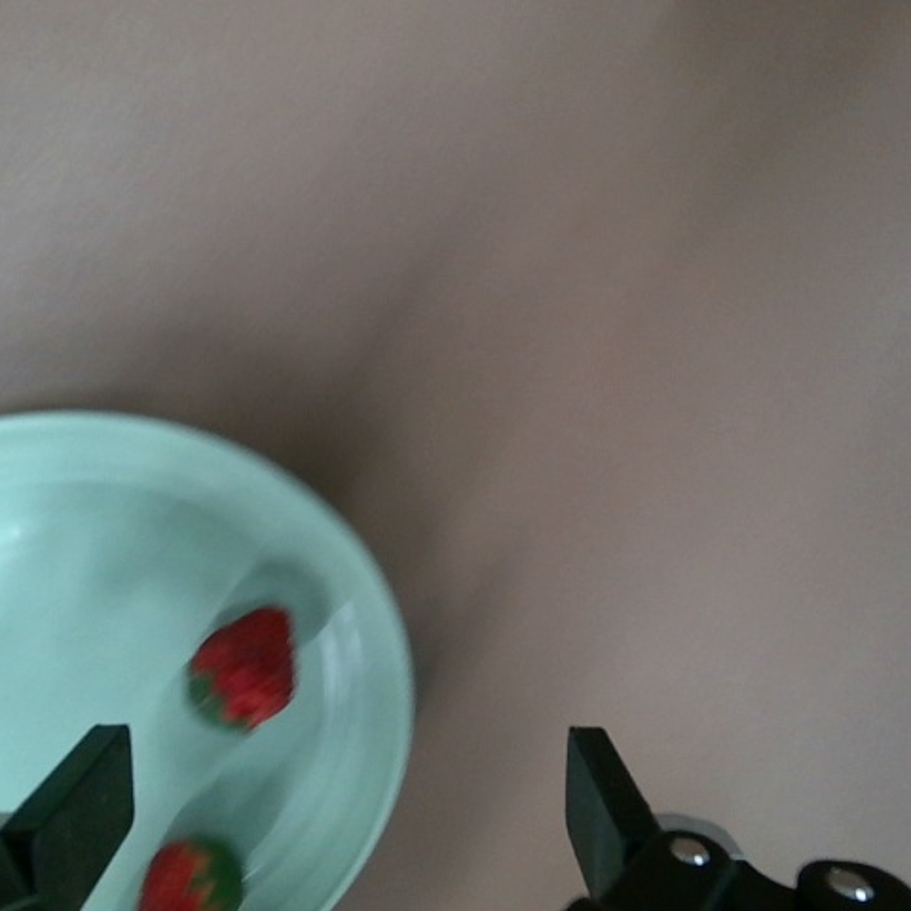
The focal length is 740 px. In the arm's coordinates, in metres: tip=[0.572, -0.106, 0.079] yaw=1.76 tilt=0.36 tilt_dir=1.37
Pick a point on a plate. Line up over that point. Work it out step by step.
Plate: at (6, 583)
Going straight down, the gripper lands at: (287, 613)
Error right in the image ≈ -0.079 m
Error up in the image ≈ 0.019 m
Image right, in the arm's axes = (cos(yaw), sin(yaw)) = (cos(1.76), sin(1.76)) = (-0.188, 0.982)
Image up, in the arm's axes = (-sin(yaw), cos(yaw)) = (-0.982, -0.188)
Move = error right · image right + error up · image up = -0.079 · (-0.188, 0.982) + 0.019 · (-0.982, -0.188) = (-0.004, -0.081) m
Goal = tip + move = (0.572, -0.106) + (-0.004, -0.081) = (0.568, -0.187) m
Length of the move = √((-0.004)² + (-0.081)²) = 0.081 m
Lined up to begin with (within 0.02 m)? 0.081 ≥ 0.02, so no
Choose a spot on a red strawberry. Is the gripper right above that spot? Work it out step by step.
Red strawberry: at (243, 672)
Going straight down, the gripper lands at: (287, 613)
Error right in the image ≈ -0.017 m
Error up in the image ≈ -0.009 m
Image right, in the arm's axes = (cos(yaw), sin(yaw)) = (cos(1.76), sin(1.76)) = (-0.188, 0.982)
Image up, in the arm's axes = (-sin(yaw), cos(yaw)) = (-0.982, -0.188)
Move = error right · image right + error up · image up = -0.017 · (-0.188, 0.982) + (-0.009) · (-0.982, -0.188) = (0.012, -0.015) m
Goal = tip + move = (0.572, -0.106) + (0.012, -0.015) = (0.584, -0.121) m
Length of the move = √(0.012² + (-0.015)²) = 0.019 m
Lined up (within 0.02 m)? 0.019 < 0.02, so yes
